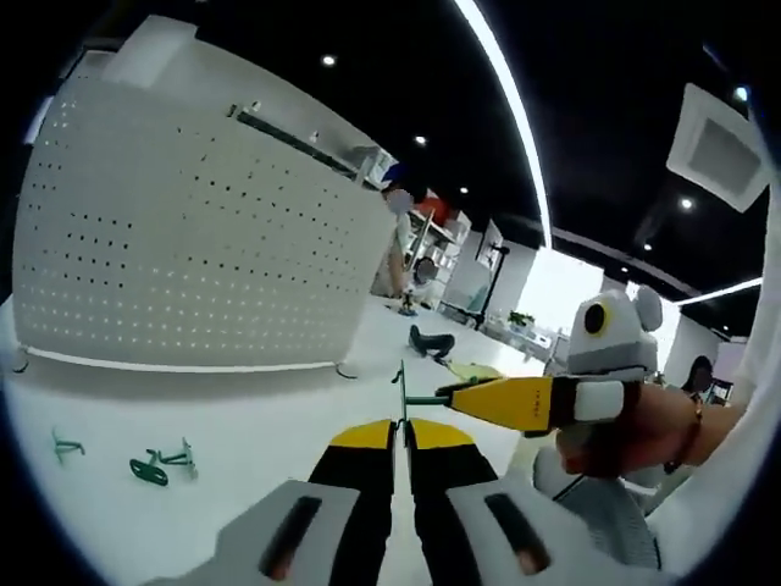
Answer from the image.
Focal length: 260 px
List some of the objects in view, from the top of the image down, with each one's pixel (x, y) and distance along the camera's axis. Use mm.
- black object: [244, 117], 1478 mm
- black object: [594, 318], 154 mm
- green potted plant: [521, 320], 3691 mm
- black object: [442, 344], 933 mm
- yellow-green cloth: [464, 371], 836 mm

